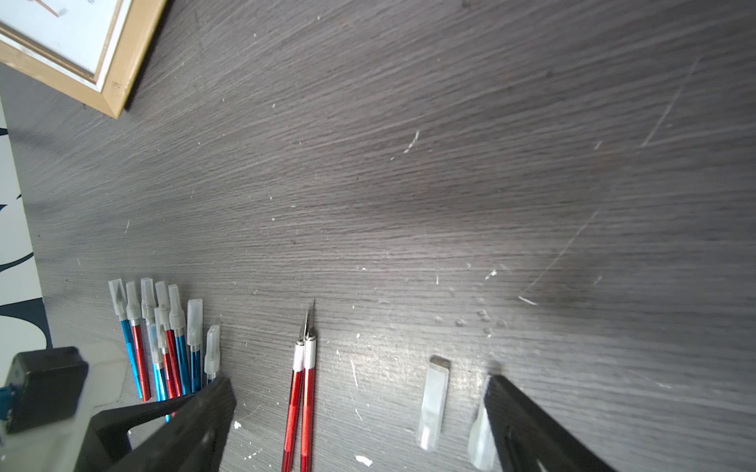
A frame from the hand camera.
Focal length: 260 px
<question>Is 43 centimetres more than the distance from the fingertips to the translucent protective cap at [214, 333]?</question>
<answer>yes</answer>
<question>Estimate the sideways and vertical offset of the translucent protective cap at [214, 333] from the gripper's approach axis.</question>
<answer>left 14.3 centimetres, then down 9.6 centimetres</answer>
